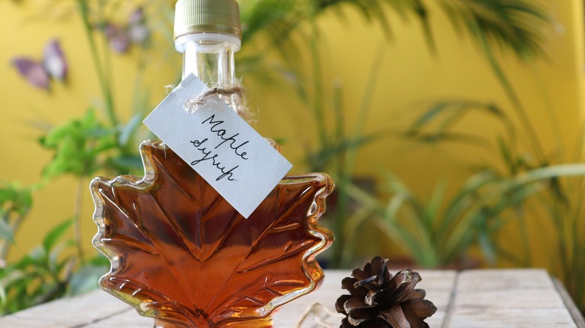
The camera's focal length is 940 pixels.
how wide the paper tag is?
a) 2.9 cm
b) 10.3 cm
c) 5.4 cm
a)

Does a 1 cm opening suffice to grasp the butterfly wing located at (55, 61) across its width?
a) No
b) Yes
a)

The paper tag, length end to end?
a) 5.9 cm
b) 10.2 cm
a)

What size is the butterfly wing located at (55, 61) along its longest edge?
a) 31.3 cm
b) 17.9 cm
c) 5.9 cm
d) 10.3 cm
c)

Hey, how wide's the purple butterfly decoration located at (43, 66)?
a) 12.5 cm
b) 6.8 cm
b)

